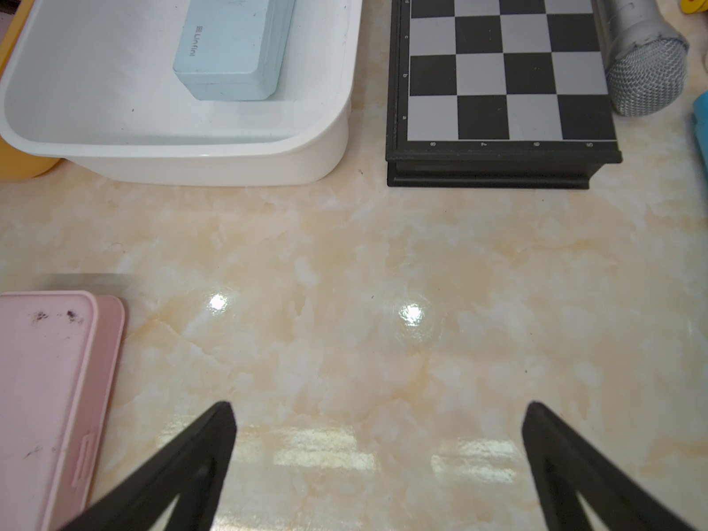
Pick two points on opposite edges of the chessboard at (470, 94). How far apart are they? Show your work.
Real size ≈ 15.8 cm
Endpoints: (389, 94), (607, 94)
Apparent size = 607 - 389 = 218 px
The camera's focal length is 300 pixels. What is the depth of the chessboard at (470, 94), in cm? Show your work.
Depth = focal length · real size / apparent size = 300 · 15.8 / 218 = 21.7 cm
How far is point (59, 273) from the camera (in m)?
0.248
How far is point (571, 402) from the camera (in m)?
0.198
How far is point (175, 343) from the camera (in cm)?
22.6
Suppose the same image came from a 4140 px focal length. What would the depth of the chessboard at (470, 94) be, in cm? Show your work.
Depth = focal length · real size / apparent size = 4140 · 15.8 / 218 = 300.1 cm
